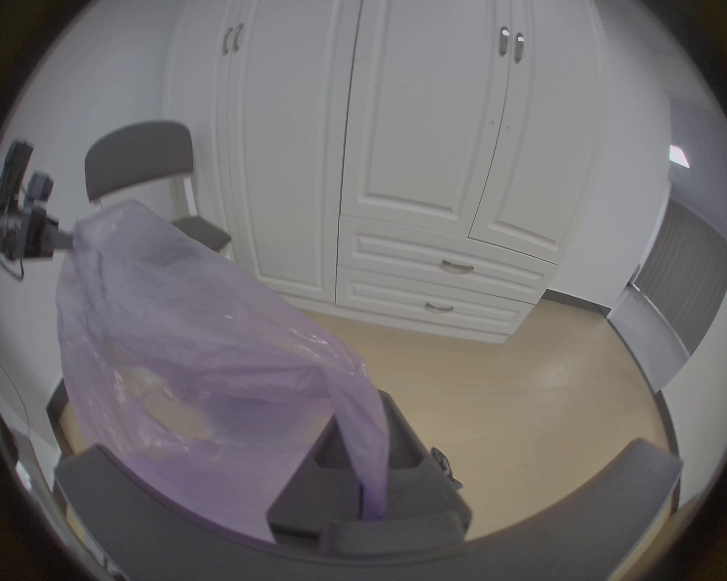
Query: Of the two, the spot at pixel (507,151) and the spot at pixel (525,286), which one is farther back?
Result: the spot at pixel (525,286)
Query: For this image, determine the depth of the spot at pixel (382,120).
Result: 0.402 m
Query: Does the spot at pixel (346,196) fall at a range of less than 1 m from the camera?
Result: yes
